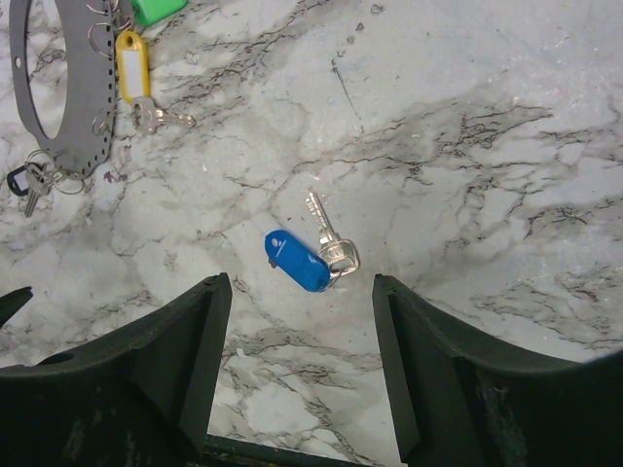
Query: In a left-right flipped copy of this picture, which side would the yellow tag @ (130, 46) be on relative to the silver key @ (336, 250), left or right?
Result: Right
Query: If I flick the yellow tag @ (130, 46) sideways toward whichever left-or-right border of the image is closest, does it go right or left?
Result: Left
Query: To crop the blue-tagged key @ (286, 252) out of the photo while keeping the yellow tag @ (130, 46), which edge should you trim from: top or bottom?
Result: Bottom
